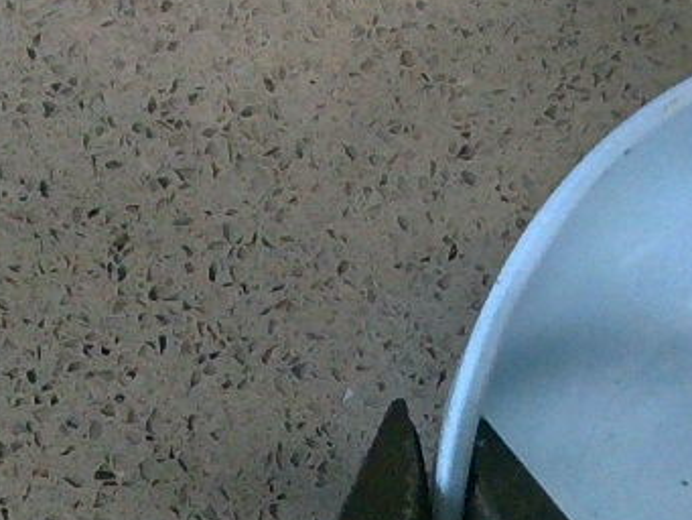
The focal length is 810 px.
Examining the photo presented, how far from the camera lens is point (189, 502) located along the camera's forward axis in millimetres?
135

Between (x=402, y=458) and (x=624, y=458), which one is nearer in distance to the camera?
(x=402, y=458)

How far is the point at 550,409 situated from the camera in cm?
12.5

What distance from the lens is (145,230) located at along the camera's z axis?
0.472 feet

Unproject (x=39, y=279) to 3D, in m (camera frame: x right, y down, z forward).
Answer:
(-0.053, 0.003, 0.140)

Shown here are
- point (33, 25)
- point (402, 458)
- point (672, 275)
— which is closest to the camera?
point (402, 458)

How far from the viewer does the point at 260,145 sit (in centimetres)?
15.0

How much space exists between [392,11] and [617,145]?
0.081 m

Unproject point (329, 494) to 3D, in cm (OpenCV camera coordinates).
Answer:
(-0.3, 4.0, 13.8)

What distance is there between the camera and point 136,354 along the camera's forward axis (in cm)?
13.9

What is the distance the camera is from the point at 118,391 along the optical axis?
5.41 inches

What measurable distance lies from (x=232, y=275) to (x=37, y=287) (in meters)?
0.033

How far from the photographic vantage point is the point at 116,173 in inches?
5.72

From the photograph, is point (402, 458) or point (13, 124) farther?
point (13, 124)

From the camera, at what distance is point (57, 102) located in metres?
0.147

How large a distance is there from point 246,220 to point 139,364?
1.24 inches

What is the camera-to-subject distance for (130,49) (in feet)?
0.494

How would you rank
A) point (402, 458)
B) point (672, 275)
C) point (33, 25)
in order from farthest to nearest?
point (33, 25)
point (672, 275)
point (402, 458)

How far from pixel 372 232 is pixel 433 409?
34 millimetres

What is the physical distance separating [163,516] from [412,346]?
5.2 centimetres

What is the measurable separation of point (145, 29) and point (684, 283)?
0.106 m

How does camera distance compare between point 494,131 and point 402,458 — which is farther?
point 494,131

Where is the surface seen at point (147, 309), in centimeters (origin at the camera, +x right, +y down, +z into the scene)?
(-3.5, 0.9, 14.1)
